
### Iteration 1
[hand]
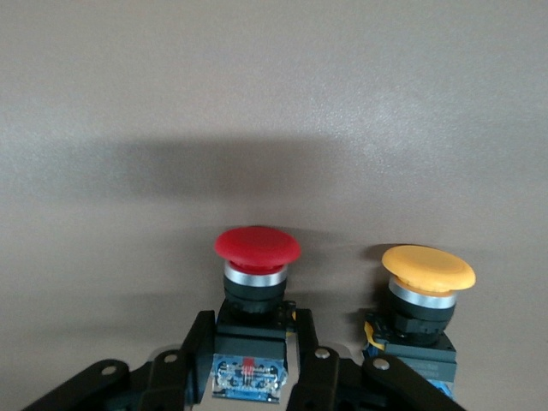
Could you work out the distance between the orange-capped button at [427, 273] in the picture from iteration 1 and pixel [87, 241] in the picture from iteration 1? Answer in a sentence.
The segment joining the orange-capped button at [427, 273] in the picture from iteration 1 and pixel [87, 241] in the picture from iteration 1 has a length of 16.2 cm.

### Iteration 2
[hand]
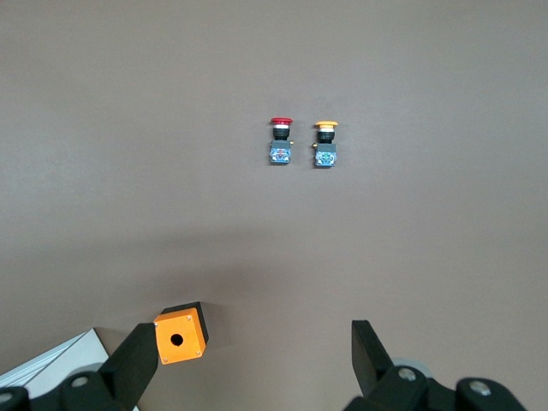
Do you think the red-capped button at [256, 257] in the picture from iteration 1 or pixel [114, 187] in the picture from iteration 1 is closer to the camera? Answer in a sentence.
Measured from the camera, the closer of the red-capped button at [256, 257] in the picture from iteration 1 and pixel [114, 187] in the picture from iteration 1 is the red-capped button at [256, 257] in the picture from iteration 1.
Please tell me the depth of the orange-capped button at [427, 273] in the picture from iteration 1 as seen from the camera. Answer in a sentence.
From where the picture was taken, the orange-capped button at [427, 273] in the picture from iteration 1 is about 13.7 cm away.
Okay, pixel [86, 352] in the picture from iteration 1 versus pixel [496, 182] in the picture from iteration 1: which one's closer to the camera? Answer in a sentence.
Of pixel [86, 352] in the picture from iteration 1 and pixel [496, 182] in the picture from iteration 1, the lower depth value goes to pixel [496, 182] in the picture from iteration 1.
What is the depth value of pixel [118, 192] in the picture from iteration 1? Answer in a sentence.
The depth of pixel [118, 192] in the picture from iteration 1 is 16.3 cm.
